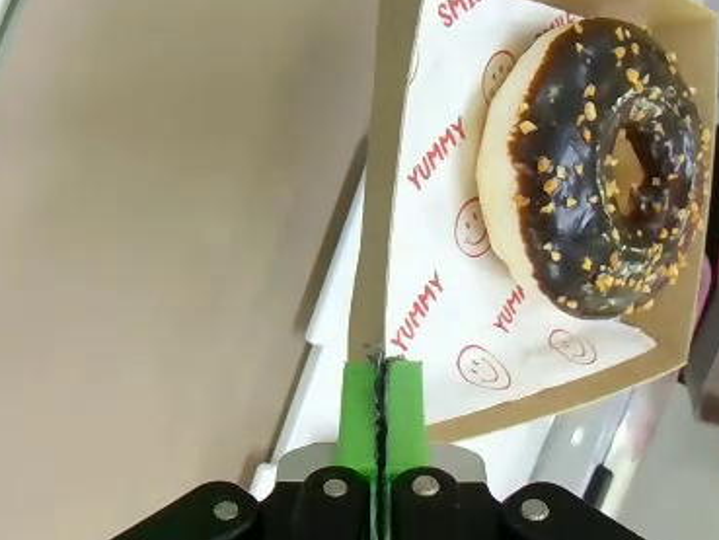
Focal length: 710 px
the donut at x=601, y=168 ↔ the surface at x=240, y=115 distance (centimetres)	32
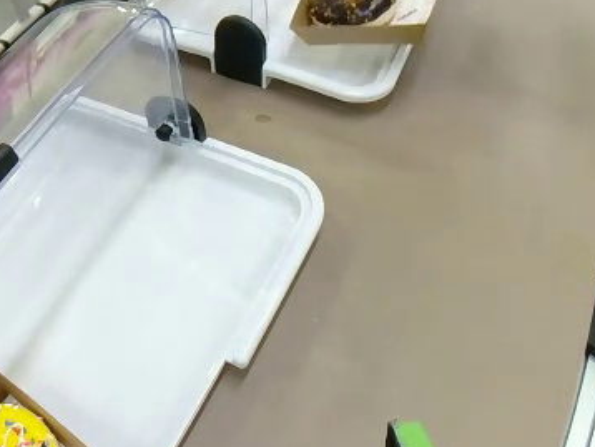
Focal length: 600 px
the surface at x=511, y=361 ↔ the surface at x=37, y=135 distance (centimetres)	39
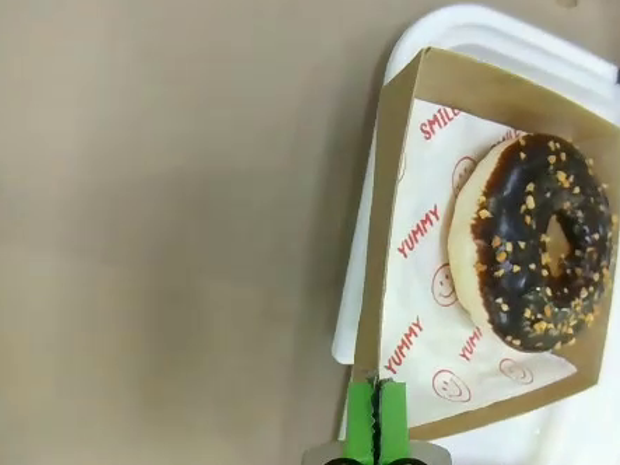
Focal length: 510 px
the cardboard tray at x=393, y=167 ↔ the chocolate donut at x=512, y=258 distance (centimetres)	6
